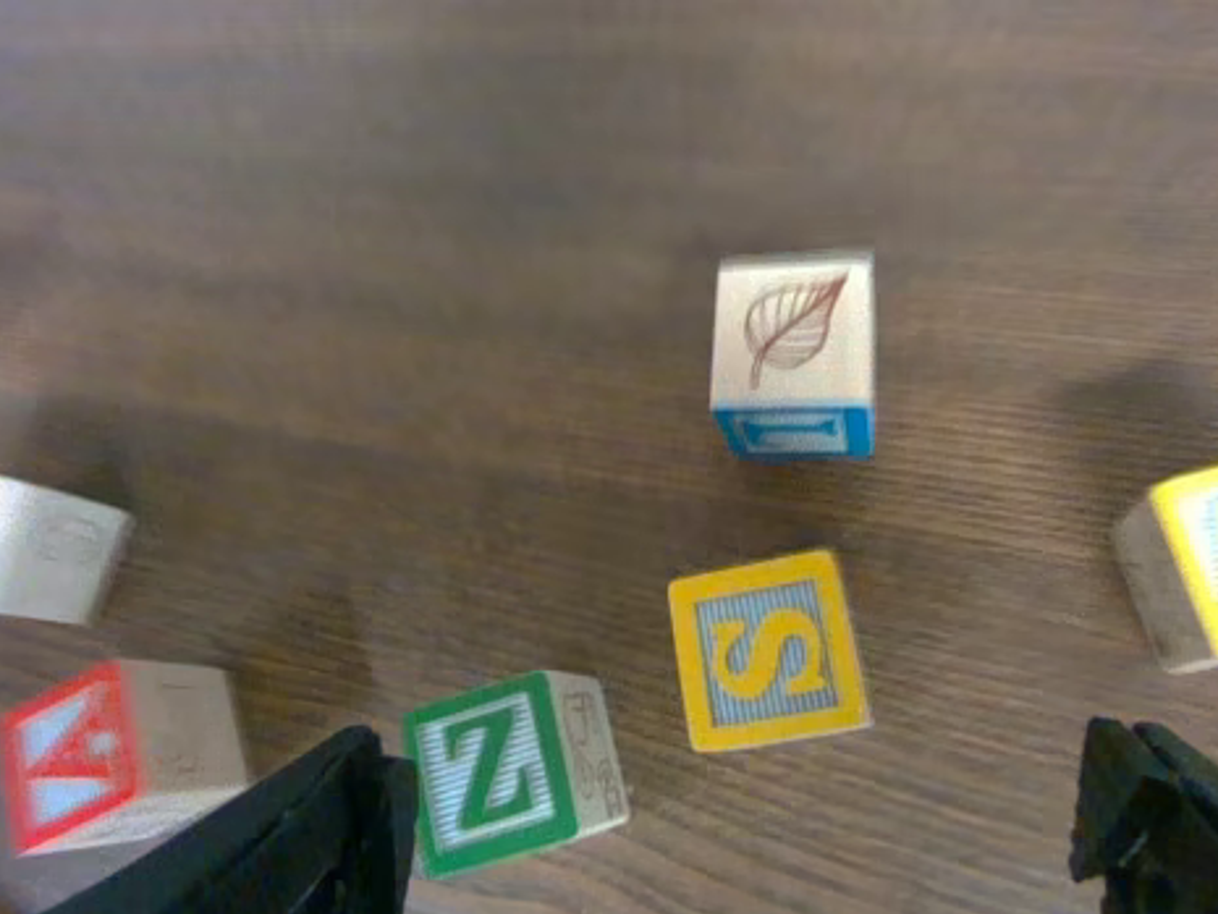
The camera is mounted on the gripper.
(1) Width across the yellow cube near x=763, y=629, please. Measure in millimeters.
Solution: 31 millimeters
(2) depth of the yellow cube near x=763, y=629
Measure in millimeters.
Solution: 148 millimeters
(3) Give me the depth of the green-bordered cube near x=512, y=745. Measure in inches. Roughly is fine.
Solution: 6 inches
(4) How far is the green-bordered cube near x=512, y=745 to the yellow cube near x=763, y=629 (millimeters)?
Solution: 50 millimeters
